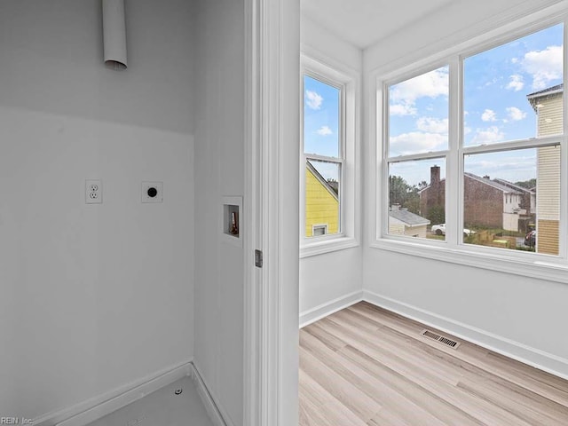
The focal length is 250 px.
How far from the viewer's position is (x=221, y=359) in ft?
4.20

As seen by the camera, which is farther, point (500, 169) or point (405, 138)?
point (405, 138)

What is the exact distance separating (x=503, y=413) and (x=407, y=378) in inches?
18.8

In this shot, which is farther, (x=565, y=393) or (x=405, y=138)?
(x=405, y=138)

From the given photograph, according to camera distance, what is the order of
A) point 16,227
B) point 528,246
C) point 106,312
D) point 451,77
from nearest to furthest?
point 16,227 → point 106,312 → point 528,246 → point 451,77

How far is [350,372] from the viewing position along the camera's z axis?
1718 millimetres

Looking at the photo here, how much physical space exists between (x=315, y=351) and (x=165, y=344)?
1.08 meters

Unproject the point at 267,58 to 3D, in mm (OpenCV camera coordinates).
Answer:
(-60, -564, 927)

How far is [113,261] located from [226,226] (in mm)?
688

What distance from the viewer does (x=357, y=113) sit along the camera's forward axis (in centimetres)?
275

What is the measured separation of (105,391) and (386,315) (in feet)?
7.53

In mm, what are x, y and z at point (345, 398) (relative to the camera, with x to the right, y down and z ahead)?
(363, 1093, 1497)

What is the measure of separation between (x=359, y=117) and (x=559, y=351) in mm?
2462

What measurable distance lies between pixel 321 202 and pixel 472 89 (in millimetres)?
1618

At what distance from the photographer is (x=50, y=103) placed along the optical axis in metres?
1.20

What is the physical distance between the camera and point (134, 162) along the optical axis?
1.42 m

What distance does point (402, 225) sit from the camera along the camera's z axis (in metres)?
2.69

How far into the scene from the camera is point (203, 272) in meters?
1.49

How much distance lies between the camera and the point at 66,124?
1233mm

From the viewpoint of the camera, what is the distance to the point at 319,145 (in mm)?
2555

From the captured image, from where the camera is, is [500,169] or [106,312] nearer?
[106,312]

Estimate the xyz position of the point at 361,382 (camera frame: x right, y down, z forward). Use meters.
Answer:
(0.50, 1.08, 1.63)

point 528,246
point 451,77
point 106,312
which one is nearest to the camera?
point 106,312
